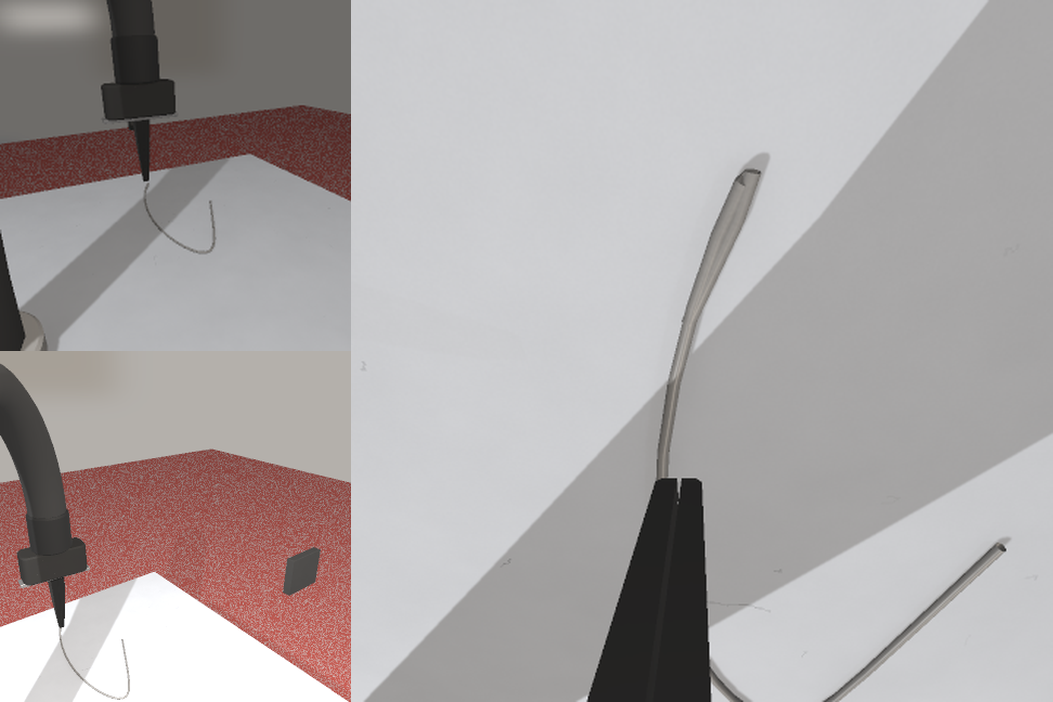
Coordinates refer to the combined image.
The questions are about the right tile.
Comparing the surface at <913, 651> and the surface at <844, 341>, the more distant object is the surface at <913, 651>.
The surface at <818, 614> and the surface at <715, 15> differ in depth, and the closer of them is the surface at <715, 15>.
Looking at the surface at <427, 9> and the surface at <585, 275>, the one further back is the surface at <585, 275>.
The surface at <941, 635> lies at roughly 19.1 cm from the camera.
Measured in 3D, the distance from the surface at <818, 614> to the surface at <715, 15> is 18.6 cm.
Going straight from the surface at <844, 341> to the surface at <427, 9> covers 10.1 cm.
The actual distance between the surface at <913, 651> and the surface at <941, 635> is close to 1.5 cm.
